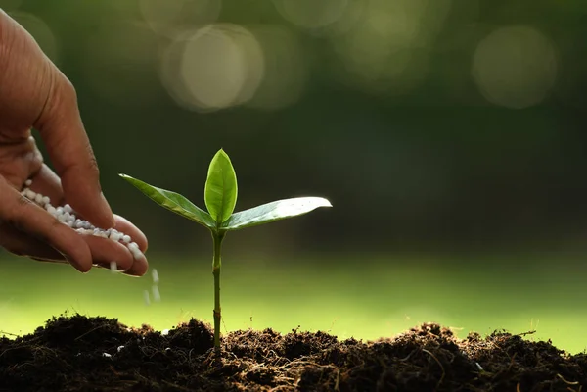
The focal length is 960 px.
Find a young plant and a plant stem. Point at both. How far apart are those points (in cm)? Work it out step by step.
Young plant: pixel (223, 214), depth: about 39.6 cm
Plant stem: pixel (217, 287), depth: about 38.8 cm
Offset in the image plane: about 3.0 cm
Depth offset = 39.6 - 38.8 = 0.8 cm
Total distance = sqrt(offset in the image plane^2 + depth offset^2) = sqrt(3.0^2 + 0.8^2) = 3.1 cm
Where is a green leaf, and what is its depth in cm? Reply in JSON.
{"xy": [274, 212], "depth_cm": 38.2}
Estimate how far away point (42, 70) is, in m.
0.463
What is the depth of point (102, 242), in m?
0.428
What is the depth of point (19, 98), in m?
0.460
